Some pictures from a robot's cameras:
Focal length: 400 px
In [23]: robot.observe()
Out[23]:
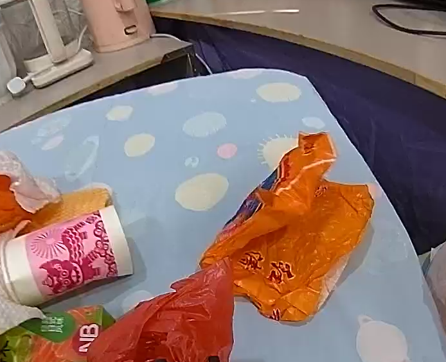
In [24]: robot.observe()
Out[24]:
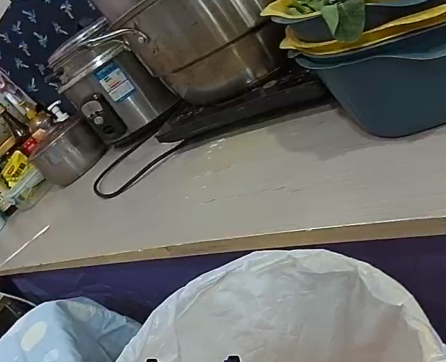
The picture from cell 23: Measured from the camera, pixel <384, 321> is 22.7 centimetres away.
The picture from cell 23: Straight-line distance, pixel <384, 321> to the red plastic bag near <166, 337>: 15.4 centimetres.
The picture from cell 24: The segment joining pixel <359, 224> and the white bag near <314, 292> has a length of 7.0 centimetres.
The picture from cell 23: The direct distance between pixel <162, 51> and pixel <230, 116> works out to 42.0 centimetres.
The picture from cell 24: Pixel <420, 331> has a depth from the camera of 19.6 centimetres.
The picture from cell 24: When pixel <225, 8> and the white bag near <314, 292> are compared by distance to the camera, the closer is the white bag near <314, 292>.
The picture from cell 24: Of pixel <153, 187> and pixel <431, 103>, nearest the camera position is pixel <431, 103>.
